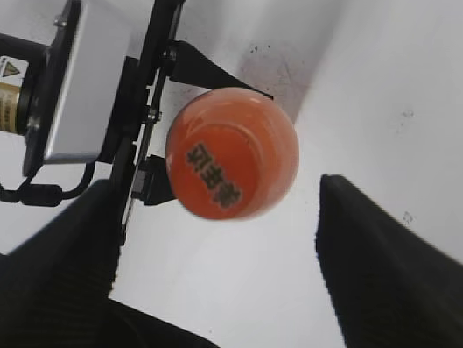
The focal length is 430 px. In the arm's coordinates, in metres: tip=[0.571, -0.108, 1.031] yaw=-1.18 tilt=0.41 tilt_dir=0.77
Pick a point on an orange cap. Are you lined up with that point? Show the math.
Orange cap: pixel (232, 150)
Spot straight below the gripper: (227, 197)
Error right in the picture: about 0.001 m
Error up in the picture: about 0.015 m
Picture right, in the arm's axes = (cos(yaw), sin(yaw)) = (cos(-1.18), sin(-1.18)) = (0.381, -0.925)
Picture up, in the arm's axes = (-sin(yaw), cos(yaw)) = (0.925, 0.381)
Move = error right * picture right + error up * picture up = 0.001 * (0.381, -0.925) + 0.015 * (0.925, 0.381) = (0.014, 0.005) m
Target = tip + move = (0.571, -0.108) + (0.014, 0.005) = (0.585, -0.103) m
Length of the move = sqrt(0.014^2 + 0.005^2) = 0.015 m
Lined up (within 0.02 m)? 0.015 < 0.02, so yes
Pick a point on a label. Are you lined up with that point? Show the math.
Label: pixel (8, 76)
Spot straight below the gripper: (227, 197)
Error right in the picture: about -0.136 m
Error up in the picture: about 0.046 m
Picture right, in the arm's axes = (cos(yaw), sin(yaw)) = (cos(-1.18), sin(-1.18)) = (0.381, -0.925)
Picture up, in the arm's axes = (-sin(yaw), cos(yaw)) = (0.925, 0.381)
Move = error right * picture right + error up * picture up = -0.136 * (0.381, -0.925) + 0.046 * (0.925, 0.381) = (-0.009, 0.143) m
Target = tip + move = (0.571, -0.108) + (-0.009, 0.143) = (0.562, 0.035) m
Length of the move = sqrt((-0.009)^2 + 0.143^2) = 0.143 m
Lined up (within 0.02 m)? 0.143 >= 0.02, so no
